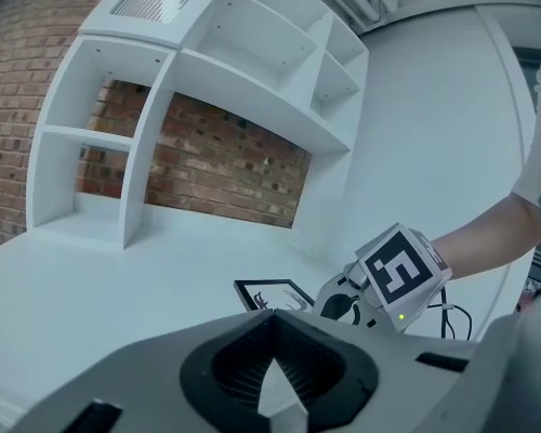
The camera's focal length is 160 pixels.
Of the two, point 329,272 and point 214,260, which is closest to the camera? Point 214,260.
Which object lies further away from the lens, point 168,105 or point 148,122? Point 168,105.
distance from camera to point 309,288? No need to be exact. 414 millimetres.
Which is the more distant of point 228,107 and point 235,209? Point 235,209.
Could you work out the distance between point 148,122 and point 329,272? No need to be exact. 736 millimetres.
